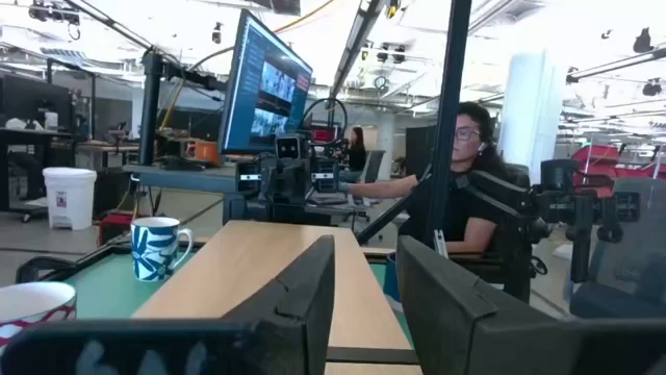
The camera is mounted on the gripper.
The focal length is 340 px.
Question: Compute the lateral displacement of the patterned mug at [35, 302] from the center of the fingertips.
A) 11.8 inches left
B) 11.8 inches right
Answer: A) 11.8 inches left

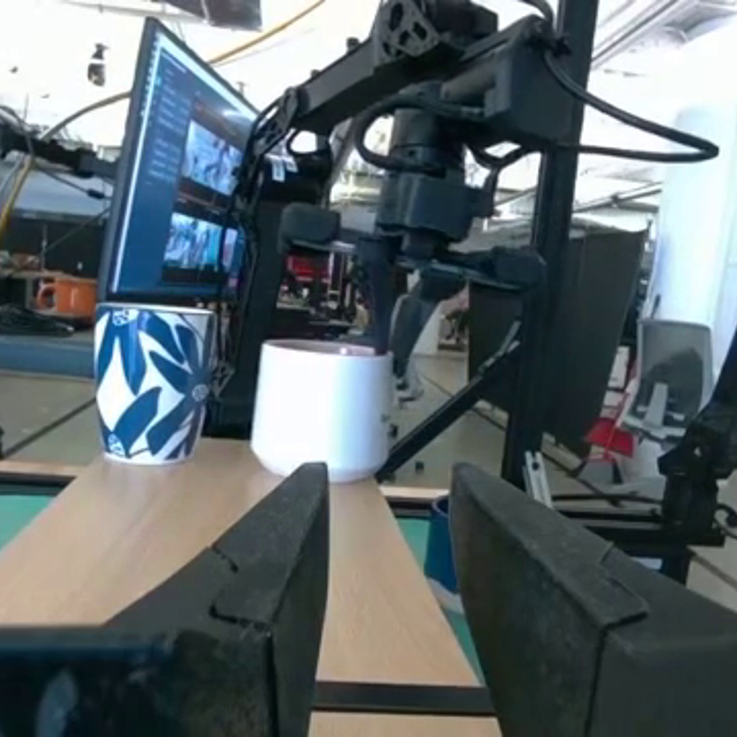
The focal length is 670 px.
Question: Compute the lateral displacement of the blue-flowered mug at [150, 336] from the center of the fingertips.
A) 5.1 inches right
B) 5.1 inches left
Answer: B) 5.1 inches left

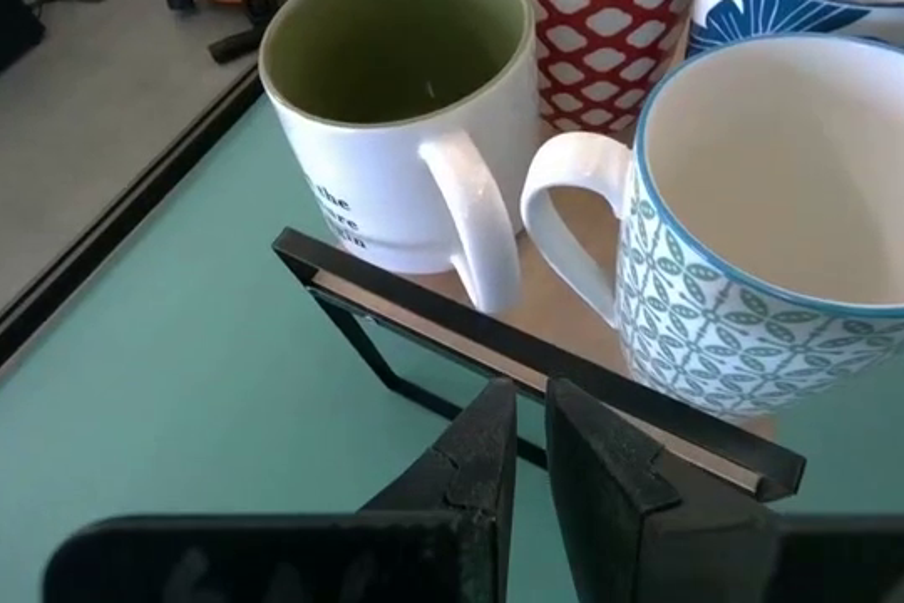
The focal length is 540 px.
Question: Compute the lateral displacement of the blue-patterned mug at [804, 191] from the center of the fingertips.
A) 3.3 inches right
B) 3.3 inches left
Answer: A) 3.3 inches right

